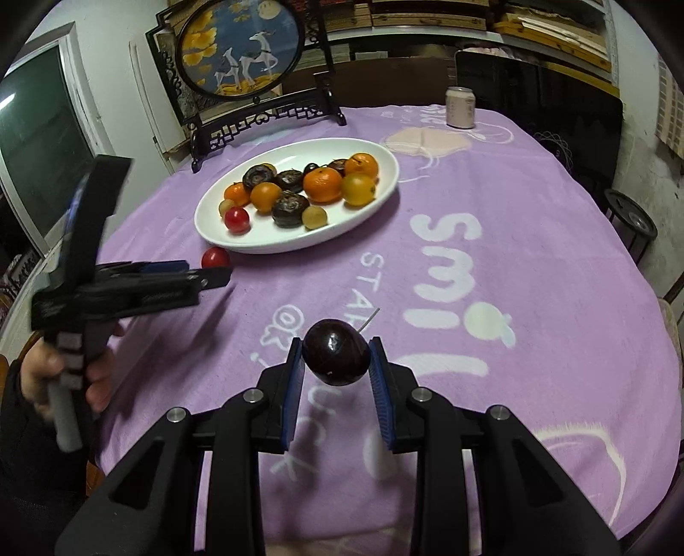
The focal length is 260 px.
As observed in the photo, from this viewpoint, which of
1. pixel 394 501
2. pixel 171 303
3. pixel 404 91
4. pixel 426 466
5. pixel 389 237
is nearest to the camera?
pixel 426 466

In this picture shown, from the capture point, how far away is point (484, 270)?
196 millimetres

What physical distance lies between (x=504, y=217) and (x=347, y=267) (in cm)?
17.7

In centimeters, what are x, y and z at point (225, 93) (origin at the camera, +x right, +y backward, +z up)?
(-26.8, -46.7, 44.1)

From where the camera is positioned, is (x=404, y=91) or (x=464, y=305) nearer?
(x=464, y=305)

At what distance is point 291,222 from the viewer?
0.858 feet

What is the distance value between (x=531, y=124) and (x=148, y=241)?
287.3 centimetres

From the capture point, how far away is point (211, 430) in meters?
0.064

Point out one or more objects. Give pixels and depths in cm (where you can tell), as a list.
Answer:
- dark purple plum (337, 358): 10.5 cm
- dark stand (240, 56)
- pale can (461, 107): 40.8 cm
- loose tomato (215, 258): 23.4 cm
- plate (364, 218): 22.8 cm

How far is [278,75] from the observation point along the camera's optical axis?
1.547 ft

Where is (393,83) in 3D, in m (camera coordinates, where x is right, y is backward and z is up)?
(0.246, -0.934, 0.890)

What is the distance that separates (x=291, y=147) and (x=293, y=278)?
0.847ft

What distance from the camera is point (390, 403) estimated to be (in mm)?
76

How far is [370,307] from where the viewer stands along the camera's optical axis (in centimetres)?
19.6

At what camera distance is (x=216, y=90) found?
1.485ft

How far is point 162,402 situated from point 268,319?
11.6 cm

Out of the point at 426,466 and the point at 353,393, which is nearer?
the point at 426,466

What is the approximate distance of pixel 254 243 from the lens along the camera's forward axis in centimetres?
21.4
